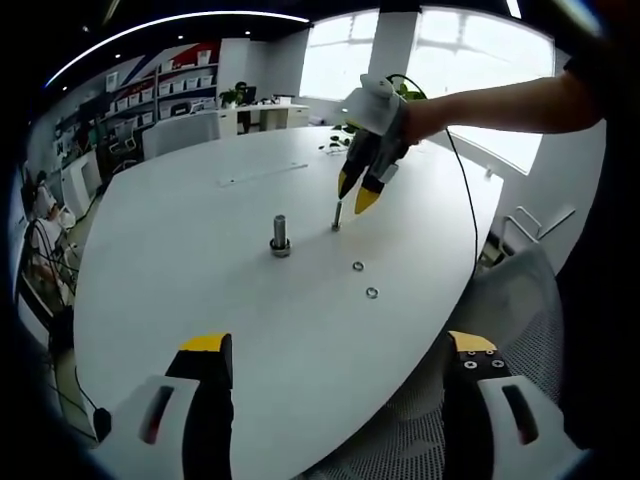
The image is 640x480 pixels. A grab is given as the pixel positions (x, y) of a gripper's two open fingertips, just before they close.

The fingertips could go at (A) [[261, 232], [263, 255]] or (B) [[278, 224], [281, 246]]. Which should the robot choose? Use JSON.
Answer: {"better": "B", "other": "misses"}

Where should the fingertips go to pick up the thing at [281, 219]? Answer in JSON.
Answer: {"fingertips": [[266, 227], [293, 243]]}

